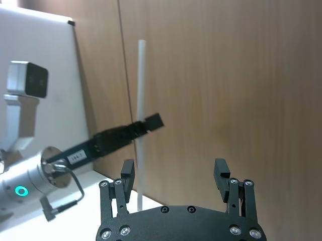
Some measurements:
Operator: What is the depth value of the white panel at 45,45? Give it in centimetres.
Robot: 76
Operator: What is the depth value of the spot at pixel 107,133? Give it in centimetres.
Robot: 21
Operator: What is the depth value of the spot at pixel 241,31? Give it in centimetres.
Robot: 36
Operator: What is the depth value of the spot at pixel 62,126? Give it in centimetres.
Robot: 83
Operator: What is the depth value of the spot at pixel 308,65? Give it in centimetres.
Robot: 29
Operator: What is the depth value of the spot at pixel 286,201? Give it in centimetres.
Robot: 35
